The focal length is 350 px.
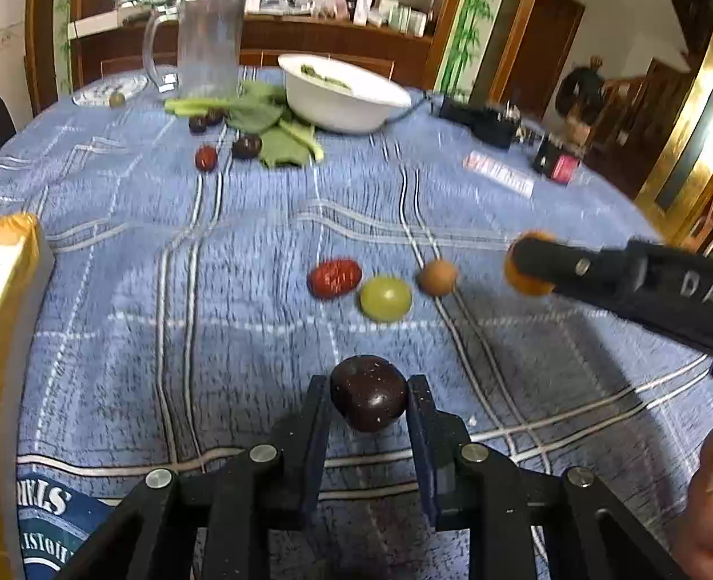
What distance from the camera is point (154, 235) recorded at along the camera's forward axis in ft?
0.598

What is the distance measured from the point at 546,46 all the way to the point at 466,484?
5.095 meters

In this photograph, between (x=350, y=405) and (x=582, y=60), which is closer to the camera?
(x=350, y=405)

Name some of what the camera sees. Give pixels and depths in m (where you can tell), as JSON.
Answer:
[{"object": "glass pitcher", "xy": [208, 46]}, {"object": "green grape", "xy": [385, 299], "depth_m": 0.174}, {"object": "dark plum", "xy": [368, 392], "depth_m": 0.110}, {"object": "small brown fruit", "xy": [437, 278], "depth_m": 0.192}, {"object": "yellow-rimmed tray", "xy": [0, 309]}, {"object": "red date", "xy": [205, 158], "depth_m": 0.250}]

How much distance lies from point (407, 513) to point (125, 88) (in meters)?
0.587

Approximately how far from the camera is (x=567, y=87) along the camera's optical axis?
246.4 cm

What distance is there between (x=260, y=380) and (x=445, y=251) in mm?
152

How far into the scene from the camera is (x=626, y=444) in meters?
0.142

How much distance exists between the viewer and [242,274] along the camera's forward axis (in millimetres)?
169

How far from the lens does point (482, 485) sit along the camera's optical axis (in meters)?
0.064

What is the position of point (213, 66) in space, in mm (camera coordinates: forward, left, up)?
(323, 167, 258)

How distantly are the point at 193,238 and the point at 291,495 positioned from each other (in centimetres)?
15.3

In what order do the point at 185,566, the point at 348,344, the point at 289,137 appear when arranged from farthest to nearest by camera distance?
1. the point at 289,137
2. the point at 348,344
3. the point at 185,566

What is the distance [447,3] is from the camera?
2.546 ft

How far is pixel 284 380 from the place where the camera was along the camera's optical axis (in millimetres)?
146

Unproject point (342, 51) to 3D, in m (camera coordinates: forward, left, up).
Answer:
(0.859, 0.047, 0.696)

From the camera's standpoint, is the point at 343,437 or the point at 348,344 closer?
the point at 343,437

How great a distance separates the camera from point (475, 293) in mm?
211
